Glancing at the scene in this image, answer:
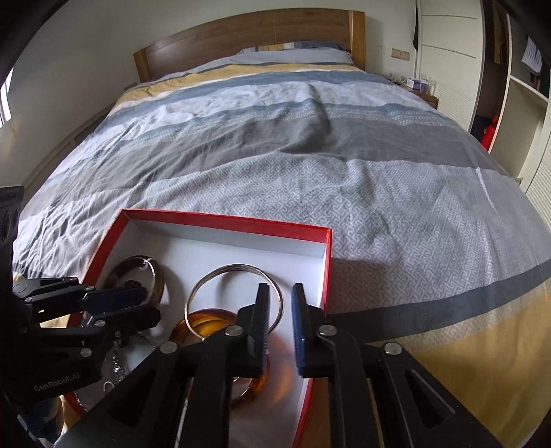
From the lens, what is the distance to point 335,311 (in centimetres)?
13.6

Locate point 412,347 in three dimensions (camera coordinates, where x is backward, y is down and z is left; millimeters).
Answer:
(-109, 76, -90)

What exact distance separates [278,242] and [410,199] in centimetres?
14.5

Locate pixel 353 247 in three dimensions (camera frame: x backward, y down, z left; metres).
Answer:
(-0.164, 0.010, -0.059)

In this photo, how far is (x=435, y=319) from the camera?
0.380ft

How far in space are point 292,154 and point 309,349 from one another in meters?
0.213

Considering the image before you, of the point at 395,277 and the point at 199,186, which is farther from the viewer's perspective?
the point at 199,186

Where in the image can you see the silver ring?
[234, 268]

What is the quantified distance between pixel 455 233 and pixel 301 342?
186 millimetres

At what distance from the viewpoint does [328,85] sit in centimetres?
54.6

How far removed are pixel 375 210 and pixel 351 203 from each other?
2.4cm

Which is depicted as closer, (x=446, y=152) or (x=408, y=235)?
(x=408, y=235)

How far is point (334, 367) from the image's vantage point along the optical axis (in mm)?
60

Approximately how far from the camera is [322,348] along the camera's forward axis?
7.2 cm

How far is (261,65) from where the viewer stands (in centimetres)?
94.1

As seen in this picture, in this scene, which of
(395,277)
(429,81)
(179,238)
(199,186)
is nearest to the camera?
(395,277)

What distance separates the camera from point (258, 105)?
16.47 inches

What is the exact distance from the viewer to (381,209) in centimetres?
18.3
